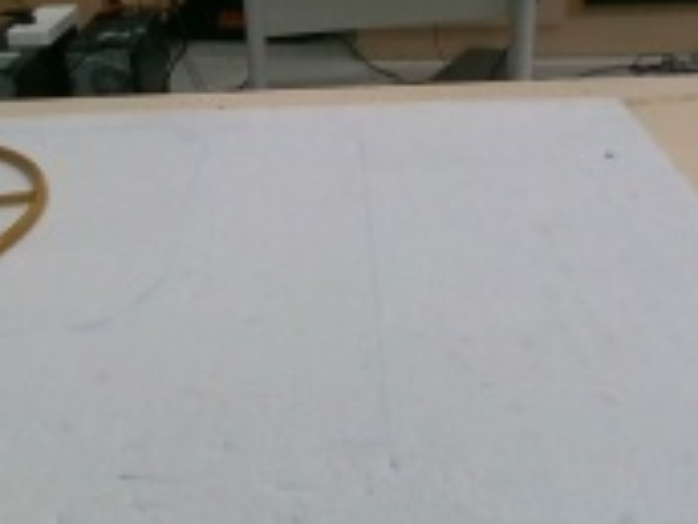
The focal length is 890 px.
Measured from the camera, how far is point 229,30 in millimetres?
2977

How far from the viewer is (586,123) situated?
41.8cm

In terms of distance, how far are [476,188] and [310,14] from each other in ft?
5.522

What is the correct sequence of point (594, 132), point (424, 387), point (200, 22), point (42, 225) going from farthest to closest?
point (200, 22) → point (594, 132) → point (42, 225) → point (424, 387)

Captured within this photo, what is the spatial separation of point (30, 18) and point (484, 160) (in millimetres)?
1663

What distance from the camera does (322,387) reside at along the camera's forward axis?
250 millimetres

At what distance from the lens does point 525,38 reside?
6.588 ft

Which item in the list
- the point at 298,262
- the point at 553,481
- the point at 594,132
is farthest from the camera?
the point at 594,132

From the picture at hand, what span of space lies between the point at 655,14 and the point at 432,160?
102.56 inches

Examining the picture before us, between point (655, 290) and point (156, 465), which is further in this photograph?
point (655, 290)

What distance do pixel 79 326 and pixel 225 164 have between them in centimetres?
13.2

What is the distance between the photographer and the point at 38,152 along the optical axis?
407 mm

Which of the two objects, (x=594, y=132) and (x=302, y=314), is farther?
(x=594, y=132)

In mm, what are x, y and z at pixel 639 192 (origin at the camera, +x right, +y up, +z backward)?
(110, 28, -354)

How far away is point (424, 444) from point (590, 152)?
0.666 ft

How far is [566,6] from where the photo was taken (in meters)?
2.746

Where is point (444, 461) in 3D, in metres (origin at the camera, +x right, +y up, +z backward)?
(0.022, -0.048, -0.224)

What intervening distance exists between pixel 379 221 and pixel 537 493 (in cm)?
14.3

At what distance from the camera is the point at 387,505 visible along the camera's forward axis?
0.212 meters

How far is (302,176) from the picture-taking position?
37.4cm

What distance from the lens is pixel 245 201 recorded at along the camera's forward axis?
0.356 m

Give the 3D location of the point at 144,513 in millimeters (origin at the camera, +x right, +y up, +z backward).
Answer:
(-48, -58, -208)

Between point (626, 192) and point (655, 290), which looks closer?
point (655, 290)
